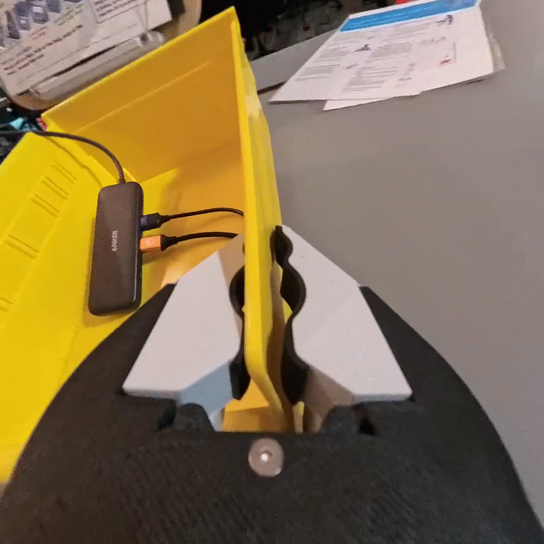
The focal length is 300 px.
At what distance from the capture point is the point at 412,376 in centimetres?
6.9

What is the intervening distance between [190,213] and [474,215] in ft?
0.720

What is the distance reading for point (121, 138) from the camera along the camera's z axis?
288mm

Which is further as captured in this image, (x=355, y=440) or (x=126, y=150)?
(x=126, y=150)

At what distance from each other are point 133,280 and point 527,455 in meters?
0.247

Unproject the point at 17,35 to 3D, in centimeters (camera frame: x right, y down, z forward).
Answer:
(-33.8, -31.6, 36.7)

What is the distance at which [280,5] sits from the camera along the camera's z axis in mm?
1873

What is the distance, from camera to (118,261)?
232mm

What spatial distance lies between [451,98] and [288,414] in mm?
344

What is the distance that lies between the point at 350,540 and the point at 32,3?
1.880ft

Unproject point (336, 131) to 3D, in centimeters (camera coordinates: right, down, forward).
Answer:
(7.5, -16.4, 33.2)

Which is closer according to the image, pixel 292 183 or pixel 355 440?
pixel 355 440

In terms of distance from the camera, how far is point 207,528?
1.77 inches

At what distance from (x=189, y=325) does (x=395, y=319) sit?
5.7 centimetres

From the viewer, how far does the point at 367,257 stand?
22.5cm

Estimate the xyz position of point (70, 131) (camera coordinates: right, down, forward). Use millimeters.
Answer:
(-196, -139, 276)

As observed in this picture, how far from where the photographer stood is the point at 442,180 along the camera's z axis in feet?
0.785

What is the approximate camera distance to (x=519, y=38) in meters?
0.308

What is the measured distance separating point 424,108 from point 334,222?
0.559 feet

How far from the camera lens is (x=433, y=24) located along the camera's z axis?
0.395 meters
